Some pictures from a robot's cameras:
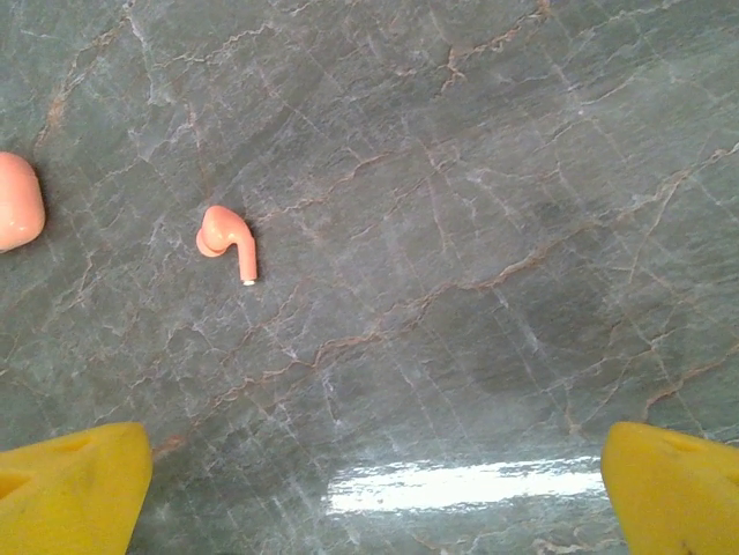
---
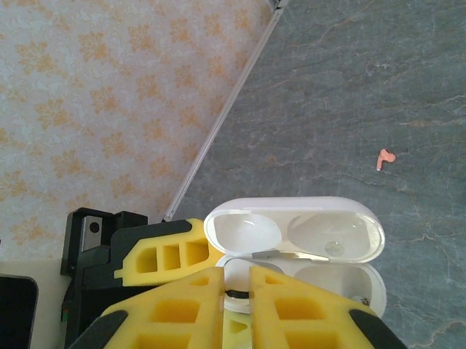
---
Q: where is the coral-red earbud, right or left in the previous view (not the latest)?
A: left
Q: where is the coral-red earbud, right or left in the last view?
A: right
